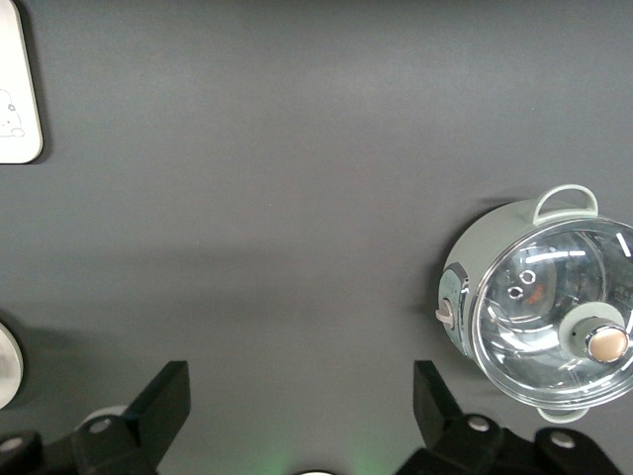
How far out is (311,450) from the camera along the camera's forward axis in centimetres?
65.8

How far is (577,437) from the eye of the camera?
0.098 metres

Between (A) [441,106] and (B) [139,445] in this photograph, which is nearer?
(B) [139,445]

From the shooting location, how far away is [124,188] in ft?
1.817

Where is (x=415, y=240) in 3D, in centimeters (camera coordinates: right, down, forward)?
(14.3, 0.3, 56.7)

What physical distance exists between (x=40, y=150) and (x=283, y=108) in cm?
35.1

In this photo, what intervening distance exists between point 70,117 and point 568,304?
738 mm

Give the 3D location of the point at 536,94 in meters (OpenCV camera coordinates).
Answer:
(0.294, -0.196, 0.514)

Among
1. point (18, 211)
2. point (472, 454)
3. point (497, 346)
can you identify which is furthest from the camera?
point (18, 211)

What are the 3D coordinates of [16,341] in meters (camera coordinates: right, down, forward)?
(-0.481, 0.163, 0.602)

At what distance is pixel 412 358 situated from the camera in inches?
24.15

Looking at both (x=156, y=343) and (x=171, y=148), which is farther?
(x=156, y=343)

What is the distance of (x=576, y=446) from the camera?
0.092 m

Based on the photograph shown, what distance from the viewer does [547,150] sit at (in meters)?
0.532

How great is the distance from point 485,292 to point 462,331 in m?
0.060

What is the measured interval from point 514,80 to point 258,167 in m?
0.368

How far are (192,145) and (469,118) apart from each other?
0.387 meters

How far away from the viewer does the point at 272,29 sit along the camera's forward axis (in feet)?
1.641

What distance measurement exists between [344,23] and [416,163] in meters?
0.209

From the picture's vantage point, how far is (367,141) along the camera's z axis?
53.3 cm

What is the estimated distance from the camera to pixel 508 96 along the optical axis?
51.5 centimetres

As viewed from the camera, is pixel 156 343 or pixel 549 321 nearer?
pixel 549 321

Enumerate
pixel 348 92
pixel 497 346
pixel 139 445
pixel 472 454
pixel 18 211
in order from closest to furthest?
pixel 472 454
pixel 139 445
pixel 497 346
pixel 348 92
pixel 18 211
